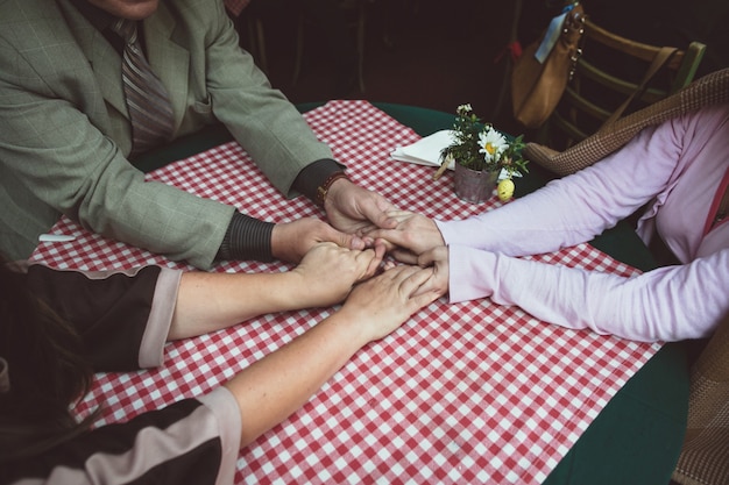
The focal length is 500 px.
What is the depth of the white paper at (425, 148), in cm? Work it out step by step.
Edge pixels: (392, 159), (453, 135)
True span: about 19.1 cm
Apparent span = sqrt((453 - 392)^2 + (159 - 135)^2) = 66 px
Distance from the camera = focal length * true span / apparent span = 500 * 19.1 / 66 = 144.7 cm
